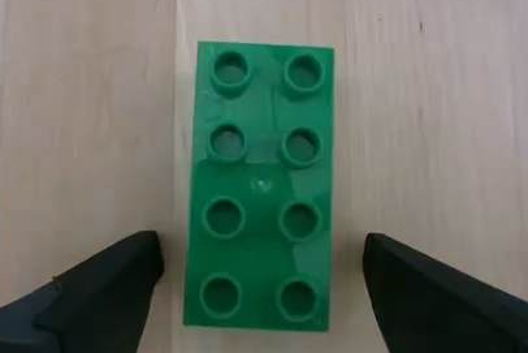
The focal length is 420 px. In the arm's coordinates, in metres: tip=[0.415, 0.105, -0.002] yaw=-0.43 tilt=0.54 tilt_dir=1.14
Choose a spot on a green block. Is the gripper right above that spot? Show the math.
Green block: at (256, 186)
Going straight down, the gripper lands at: (261, 250)
Error right in the image ≈ -0.002 m
Error up in the image ≈ 0.014 m
Image right, in the arm's axes = (cos(yaw), sin(yaw)) = (cos(-0.43), sin(-0.43)) = (0.909, -0.417)
Image up, in the arm's axes = (-sin(yaw), cos(yaw)) = (0.417, 0.909)
Move = error right × image right + error up × image up = -0.002 × (0.909, -0.417) + 0.014 × (0.417, 0.909) = (0.004, 0.014) m
New position = tip + move = (0.415, 0.105) + (0.004, 0.014) = (0.419, 0.119) m
Length of the move = √(0.004² + 0.014²) = 0.015 m
Lined up (within 0.02 m)? 0.015 < 0.02, so yes
